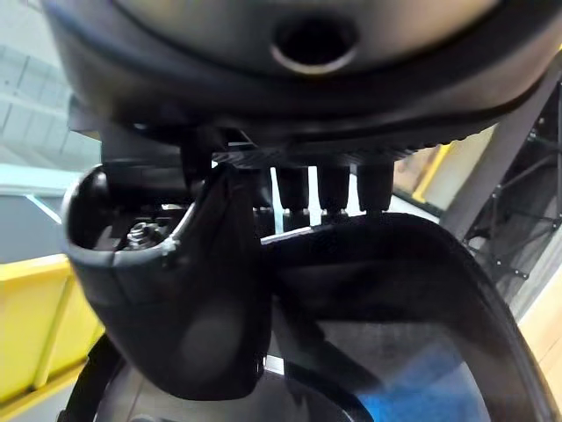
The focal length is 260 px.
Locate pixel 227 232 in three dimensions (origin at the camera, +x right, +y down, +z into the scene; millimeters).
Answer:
(-16, 5, 70)

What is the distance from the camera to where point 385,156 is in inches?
3.11

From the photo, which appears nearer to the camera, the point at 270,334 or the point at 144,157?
the point at 144,157

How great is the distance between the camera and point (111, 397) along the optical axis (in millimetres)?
103

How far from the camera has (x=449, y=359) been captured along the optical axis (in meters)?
0.09

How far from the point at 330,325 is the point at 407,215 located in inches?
2.08

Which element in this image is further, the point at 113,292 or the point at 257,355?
the point at 257,355

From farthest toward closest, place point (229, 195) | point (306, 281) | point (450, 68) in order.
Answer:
point (306, 281) > point (229, 195) > point (450, 68)

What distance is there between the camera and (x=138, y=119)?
0.06 meters

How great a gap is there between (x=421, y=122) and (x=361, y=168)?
0.05 m

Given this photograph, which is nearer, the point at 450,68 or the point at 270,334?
the point at 450,68

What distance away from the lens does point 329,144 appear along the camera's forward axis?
0.217 feet

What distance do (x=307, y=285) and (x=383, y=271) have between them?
0.03 m

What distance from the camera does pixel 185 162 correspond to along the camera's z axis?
0.201 feet

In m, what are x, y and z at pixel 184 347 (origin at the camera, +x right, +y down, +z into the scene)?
(-0.025, 0.032, 0.065)

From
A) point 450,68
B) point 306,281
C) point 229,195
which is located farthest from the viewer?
point 306,281

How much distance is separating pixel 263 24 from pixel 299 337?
9.2 centimetres

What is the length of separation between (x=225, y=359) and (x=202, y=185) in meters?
0.05

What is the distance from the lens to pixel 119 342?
0.197 ft

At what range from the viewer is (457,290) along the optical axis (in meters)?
0.09

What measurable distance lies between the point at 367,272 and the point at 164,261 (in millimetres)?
73

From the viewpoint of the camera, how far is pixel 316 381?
8.9cm

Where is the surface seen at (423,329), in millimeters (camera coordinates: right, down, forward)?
(47, 39, 92)
